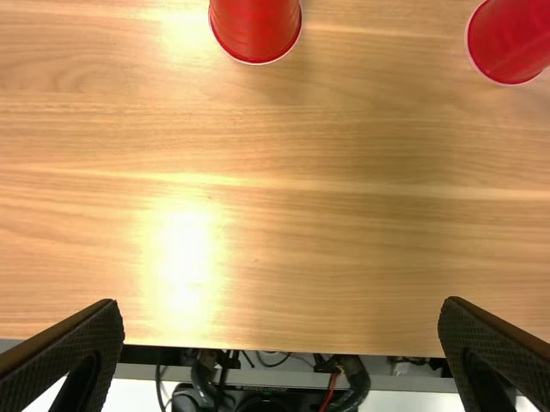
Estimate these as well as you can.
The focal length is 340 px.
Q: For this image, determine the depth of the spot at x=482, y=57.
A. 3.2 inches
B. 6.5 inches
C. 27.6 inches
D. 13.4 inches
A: D. 13.4 inches
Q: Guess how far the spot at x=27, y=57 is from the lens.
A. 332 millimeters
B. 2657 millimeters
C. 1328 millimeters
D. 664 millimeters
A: A. 332 millimeters
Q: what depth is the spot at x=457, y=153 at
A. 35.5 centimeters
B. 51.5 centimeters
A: A. 35.5 centimeters
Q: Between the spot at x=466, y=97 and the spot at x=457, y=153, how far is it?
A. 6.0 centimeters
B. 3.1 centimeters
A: A. 6.0 centimeters
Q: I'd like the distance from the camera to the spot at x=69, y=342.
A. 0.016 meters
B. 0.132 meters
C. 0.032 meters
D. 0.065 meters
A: D. 0.065 meters
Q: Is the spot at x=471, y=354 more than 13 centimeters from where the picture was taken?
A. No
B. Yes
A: A. No
